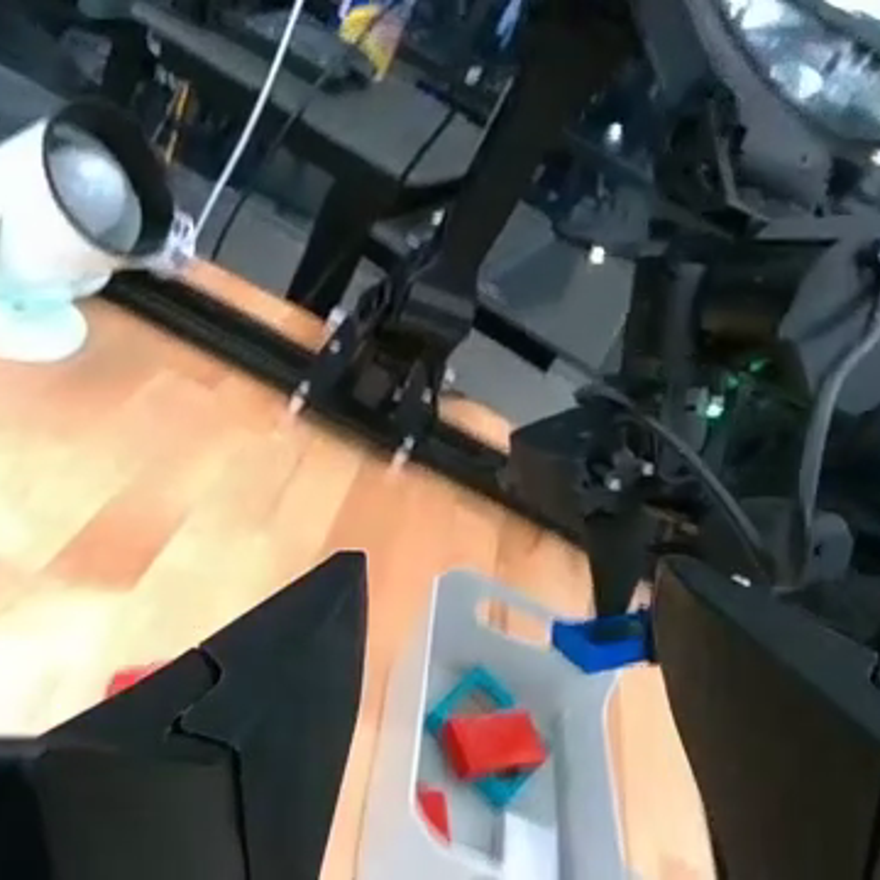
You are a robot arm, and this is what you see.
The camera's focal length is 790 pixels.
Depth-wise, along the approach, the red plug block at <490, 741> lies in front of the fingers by 29.6 cm.
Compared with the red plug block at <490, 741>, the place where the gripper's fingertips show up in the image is higher.
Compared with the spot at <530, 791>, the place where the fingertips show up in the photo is higher.
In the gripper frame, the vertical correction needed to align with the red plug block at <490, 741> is 27.8 cm down.
